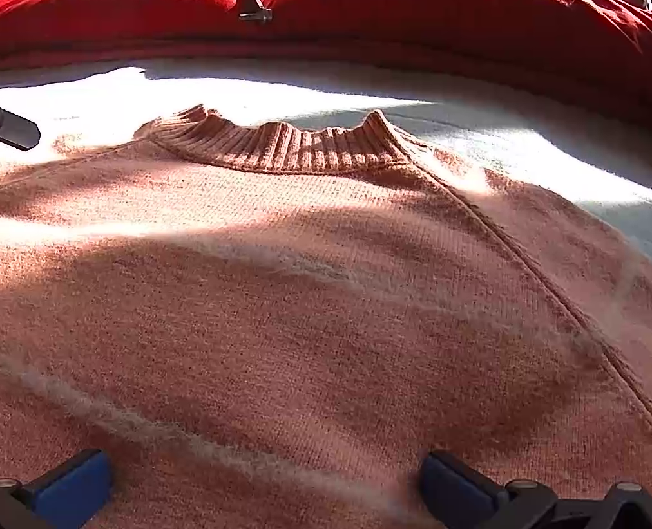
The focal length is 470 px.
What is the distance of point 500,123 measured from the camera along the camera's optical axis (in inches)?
15.35

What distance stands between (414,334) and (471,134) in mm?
238

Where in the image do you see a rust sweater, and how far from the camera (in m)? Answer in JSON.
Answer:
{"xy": [284, 302], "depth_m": 0.182}

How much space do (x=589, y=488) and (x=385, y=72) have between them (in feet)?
1.51

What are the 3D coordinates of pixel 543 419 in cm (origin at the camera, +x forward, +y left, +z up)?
(14.7, -7.6, -5.0)

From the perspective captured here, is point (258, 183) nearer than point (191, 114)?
Yes

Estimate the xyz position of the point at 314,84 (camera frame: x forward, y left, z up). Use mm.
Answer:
(439, 7, 174)

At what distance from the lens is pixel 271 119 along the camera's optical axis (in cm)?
36.0

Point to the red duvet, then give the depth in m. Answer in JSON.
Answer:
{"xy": [413, 25], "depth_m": 0.498}

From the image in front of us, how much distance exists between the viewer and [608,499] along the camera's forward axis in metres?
0.07

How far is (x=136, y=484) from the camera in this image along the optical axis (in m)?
0.12

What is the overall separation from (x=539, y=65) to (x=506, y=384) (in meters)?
0.47

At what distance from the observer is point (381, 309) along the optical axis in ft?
0.60

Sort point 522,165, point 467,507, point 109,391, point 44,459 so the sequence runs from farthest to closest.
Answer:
point 522,165 > point 109,391 > point 44,459 > point 467,507

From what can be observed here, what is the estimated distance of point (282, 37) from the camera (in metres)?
0.54

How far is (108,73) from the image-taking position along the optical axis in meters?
0.51

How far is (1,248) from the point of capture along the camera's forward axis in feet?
0.67

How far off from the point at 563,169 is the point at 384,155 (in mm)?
160
